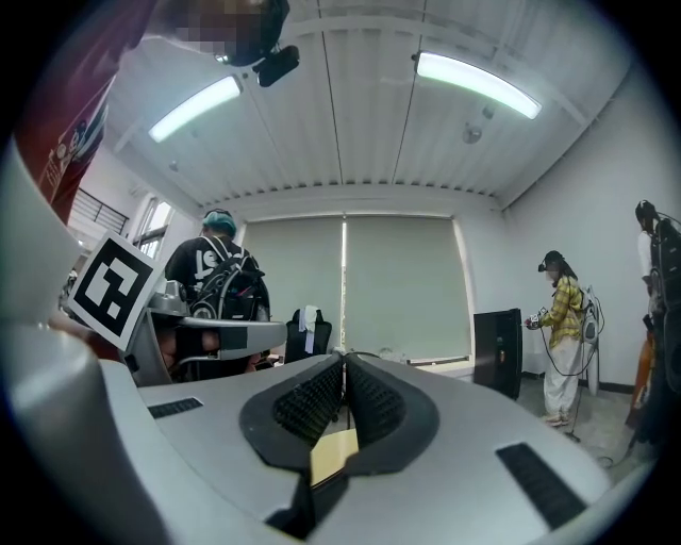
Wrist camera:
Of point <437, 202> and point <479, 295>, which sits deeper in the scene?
point <437, 202>
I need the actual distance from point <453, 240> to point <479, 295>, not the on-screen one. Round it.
1.1m
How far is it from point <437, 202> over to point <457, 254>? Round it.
1.0m
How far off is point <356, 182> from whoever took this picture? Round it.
2.5m
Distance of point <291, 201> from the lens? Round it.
2.6m
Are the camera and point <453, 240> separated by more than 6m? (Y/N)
N
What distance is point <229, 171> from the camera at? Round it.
2.0m
